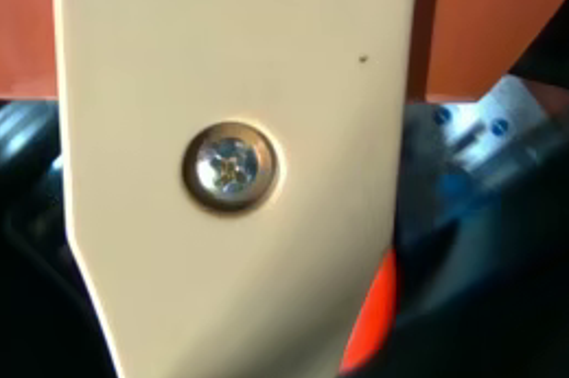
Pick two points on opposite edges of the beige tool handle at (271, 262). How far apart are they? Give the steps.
True size: about 3.1 cm
Endpoints: (80, 261), (378, 264)
Size in pixels = sqrt((378 - 80)^2 + (264 - 261)^2) = 298 px
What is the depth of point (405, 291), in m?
0.189
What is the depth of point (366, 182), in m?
0.072
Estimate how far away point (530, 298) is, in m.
0.171
